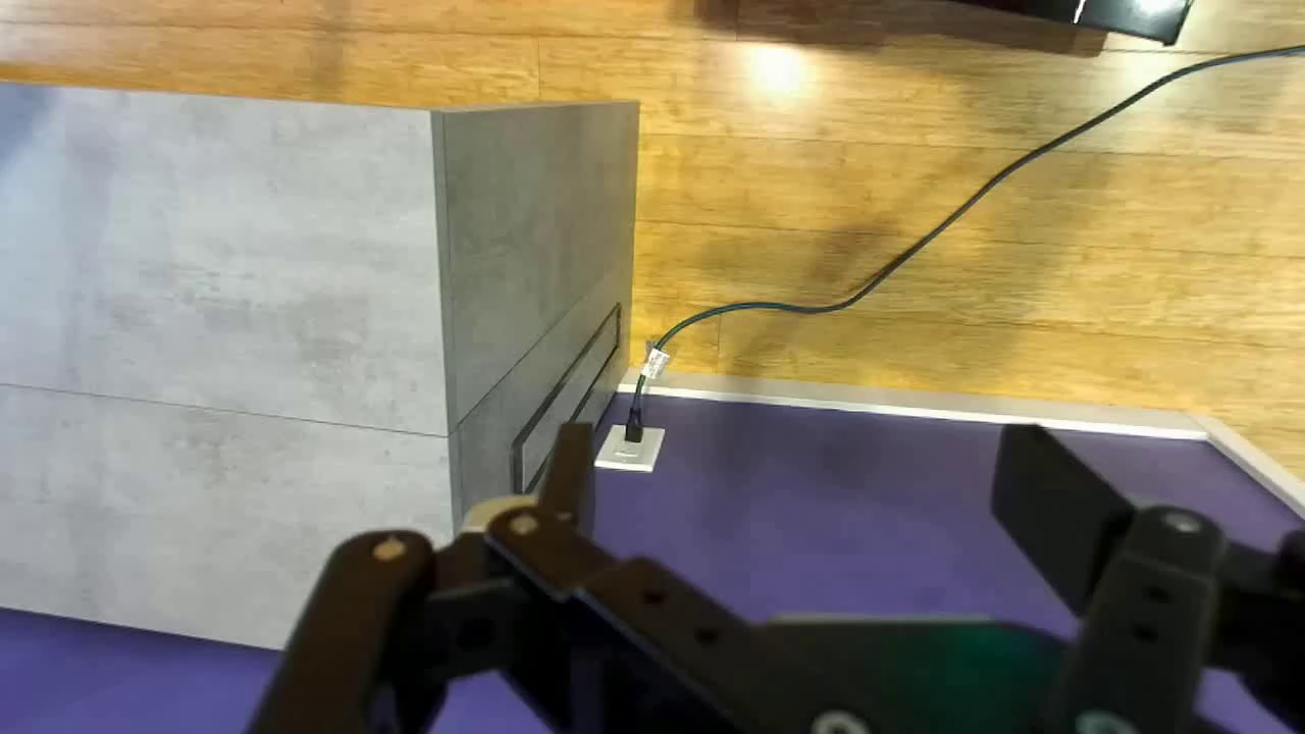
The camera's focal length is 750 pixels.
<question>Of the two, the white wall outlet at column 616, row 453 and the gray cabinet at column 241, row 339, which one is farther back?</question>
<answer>That would be the white wall outlet.</answer>
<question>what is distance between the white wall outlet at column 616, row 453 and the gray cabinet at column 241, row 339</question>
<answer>Estimated: 55.0 centimetres.</answer>
